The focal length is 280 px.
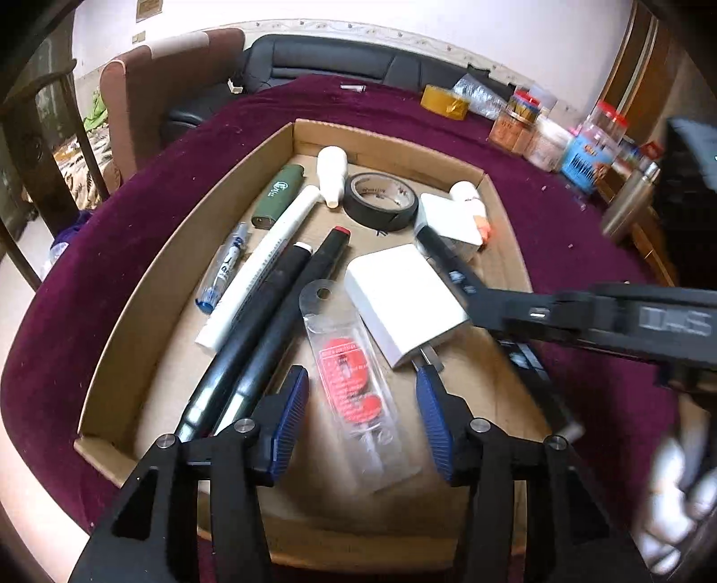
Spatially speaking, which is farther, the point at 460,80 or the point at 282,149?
the point at 460,80

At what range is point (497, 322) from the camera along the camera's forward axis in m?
0.112

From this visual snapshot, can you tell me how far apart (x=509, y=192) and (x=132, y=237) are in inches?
16.29

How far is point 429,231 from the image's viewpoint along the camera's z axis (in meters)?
0.164

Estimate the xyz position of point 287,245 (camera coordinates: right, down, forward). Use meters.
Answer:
(-0.047, -0.037, 0.172)

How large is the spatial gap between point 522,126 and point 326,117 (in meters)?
0.365

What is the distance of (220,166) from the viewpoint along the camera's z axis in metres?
0.214

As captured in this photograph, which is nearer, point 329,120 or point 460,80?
point 329,120

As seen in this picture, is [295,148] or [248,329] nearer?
[248,329]

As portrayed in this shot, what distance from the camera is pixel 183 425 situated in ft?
0.304

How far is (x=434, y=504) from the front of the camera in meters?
0.104

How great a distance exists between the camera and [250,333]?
0.403 feet

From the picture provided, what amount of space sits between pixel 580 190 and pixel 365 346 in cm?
59.1

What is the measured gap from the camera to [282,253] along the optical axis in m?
0.166

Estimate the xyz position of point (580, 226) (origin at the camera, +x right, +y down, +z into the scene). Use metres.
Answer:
(0.363, -0.126, 0.329)

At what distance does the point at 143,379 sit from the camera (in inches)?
4.09

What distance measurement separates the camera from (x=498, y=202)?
0.671 ft

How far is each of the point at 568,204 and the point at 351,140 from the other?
40.9 centimetres

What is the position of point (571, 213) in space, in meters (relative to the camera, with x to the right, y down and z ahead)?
(0.360, -0.152, 0.345)

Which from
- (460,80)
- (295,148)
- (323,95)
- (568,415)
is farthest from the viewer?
(460,80)

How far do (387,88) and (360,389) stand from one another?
0.701 m

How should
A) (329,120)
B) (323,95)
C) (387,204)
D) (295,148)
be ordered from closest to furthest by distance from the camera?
(387,204)
(295,148)
(329,120)
(323,95)

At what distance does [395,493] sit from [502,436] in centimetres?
6.6
